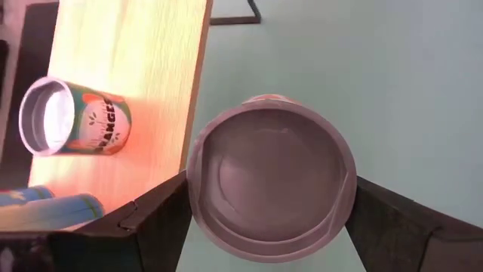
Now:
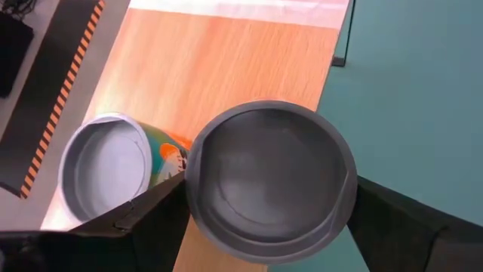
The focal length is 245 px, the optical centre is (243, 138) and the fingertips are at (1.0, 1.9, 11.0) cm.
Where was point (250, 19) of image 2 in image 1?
out of view
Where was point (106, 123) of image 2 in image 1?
[46, 87]
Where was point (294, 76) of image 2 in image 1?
[182, 33]
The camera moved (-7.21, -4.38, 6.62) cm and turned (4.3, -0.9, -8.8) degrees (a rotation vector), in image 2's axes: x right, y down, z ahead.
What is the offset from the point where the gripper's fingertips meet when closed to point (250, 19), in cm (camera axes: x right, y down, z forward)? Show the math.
In image 1: out of view, so can't triangulate
Depth by eye ≈ 18.0 cm
Right of the camera = (x - centre x) · depth / focal length = (250 - 243) · 18.0 / 245 = 0.5 cm
Down from the camera = (y - centre y) · depth / focal length = (19 - 138) · 18.0 / 245 = -8.7 cm
From the fingertips = (right, down, depth) - fingertips = (0.5, -8.7, 18.0) - (1.0, 1.9, 11.0) = (-0.5, -10.6, 7.0) cm
Between the fingers? no
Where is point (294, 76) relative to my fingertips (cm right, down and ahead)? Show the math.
In image 1: (182, 33)
Lens distortion: small
Corrected for the turn = (182, 33) rotated by (-4.3, 0.9, 8.8) degrees = (203, 47)
Shift in x = 203 - 294 = -91 px
Pixels from centre = 203 - 243 = -40 px
Depth = (focal length · move right - pixels from centre · move ahead) / shift = (245 · (-7.21) - (-40) · 6.62) / (-91) = (-1766.45 - (-264.8)) / (-91) = -1501.65 / (-91) = 16.5 cm
Right of the camera = (x - centre x) · depth / focal length = (294 - 243) · 16.5 / 245 = 3.4 cm
Down from the camera = (y - centre y) · depth / focal length = (76 - 138) · 16.5 / 245 = -4.2 cm
From the fingertips = (right, down, depth) - fingertips = (3.4, -4.2, 16.5) - (1.0, 1.9, 11.0) = (2.4, -6.1, 5.5) cm
Between the fingers? no
